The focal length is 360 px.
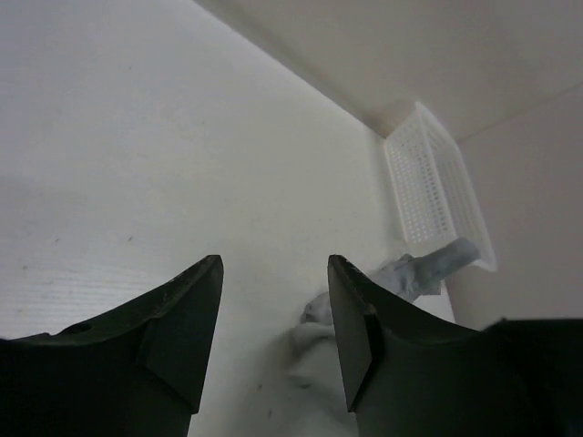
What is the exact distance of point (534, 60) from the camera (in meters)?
0.665

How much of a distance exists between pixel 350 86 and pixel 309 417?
58.4cm

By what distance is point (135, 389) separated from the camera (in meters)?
0.068

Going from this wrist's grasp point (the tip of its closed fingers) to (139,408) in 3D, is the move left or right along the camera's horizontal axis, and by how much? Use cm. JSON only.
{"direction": "left", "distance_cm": 2.4}

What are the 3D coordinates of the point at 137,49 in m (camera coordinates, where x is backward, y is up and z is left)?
(-0.378, 0.187, 0.159)

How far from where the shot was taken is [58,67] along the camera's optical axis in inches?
12.11

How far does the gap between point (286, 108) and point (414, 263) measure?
340mm

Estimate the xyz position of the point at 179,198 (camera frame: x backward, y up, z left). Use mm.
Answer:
(-354, 26, 104)

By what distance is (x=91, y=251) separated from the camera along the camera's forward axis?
0.277 meters

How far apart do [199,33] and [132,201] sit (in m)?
0.276

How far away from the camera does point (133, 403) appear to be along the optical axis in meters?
0.068

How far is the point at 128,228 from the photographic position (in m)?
0.305

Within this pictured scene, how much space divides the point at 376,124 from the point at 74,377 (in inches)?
32.12

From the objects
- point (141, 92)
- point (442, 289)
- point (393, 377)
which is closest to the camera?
point (393, 377)

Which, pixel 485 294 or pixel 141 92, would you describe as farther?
pixel 485 294

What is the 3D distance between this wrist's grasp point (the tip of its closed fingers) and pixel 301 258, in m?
0.313

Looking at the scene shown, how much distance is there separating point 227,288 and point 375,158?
1.634 ft

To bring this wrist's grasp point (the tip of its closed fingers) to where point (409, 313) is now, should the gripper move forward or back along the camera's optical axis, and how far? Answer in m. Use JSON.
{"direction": "back", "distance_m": 0.066}

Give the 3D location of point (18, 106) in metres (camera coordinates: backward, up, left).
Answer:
(-0.273, 0.091, 0.207)

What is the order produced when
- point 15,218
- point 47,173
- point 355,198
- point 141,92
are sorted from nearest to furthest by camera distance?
1. point 15,218
2. point 47,173
3. point 141,92
4. point 355,198

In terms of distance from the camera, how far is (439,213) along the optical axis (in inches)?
25.63

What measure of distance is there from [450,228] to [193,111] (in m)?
0.477

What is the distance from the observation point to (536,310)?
2.316 ft

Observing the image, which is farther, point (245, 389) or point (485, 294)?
point (485, 294)

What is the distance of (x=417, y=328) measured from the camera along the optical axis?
0.072 m

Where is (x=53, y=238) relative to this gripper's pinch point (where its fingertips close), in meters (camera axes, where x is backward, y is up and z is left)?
(-0.111, 0.005, 0.166)

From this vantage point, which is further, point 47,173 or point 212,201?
point 212,201
